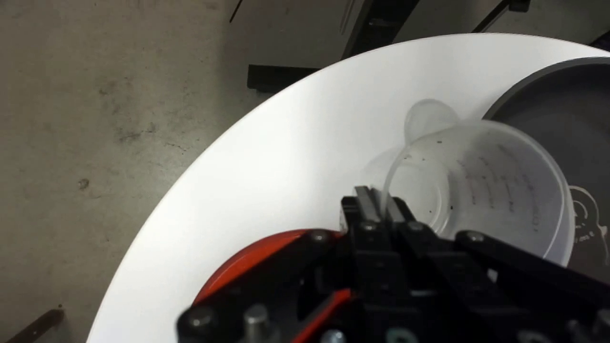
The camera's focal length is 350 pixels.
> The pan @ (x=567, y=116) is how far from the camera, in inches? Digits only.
15.2
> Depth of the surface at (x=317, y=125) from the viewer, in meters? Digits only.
0.376
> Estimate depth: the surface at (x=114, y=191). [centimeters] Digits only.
110.0
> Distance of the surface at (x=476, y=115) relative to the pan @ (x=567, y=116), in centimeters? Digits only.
10.1
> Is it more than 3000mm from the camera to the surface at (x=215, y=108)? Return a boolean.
false
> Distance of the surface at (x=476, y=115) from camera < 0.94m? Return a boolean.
true
